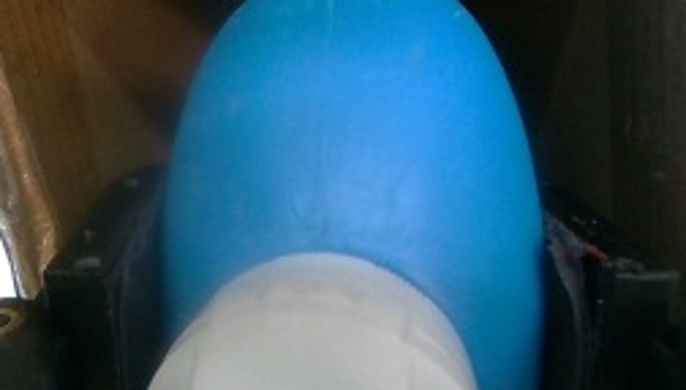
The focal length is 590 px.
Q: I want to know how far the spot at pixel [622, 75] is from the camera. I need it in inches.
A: 3.9 inches.
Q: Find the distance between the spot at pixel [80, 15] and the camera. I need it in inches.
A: 4.1 inches.
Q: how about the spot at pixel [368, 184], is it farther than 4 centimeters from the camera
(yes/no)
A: Yes.
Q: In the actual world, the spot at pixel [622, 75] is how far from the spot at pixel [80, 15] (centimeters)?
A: 9.5 centimeters.
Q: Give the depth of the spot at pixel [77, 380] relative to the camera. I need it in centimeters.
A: 7.0 centimeters.
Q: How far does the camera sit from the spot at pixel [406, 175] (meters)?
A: 0.077 meters.
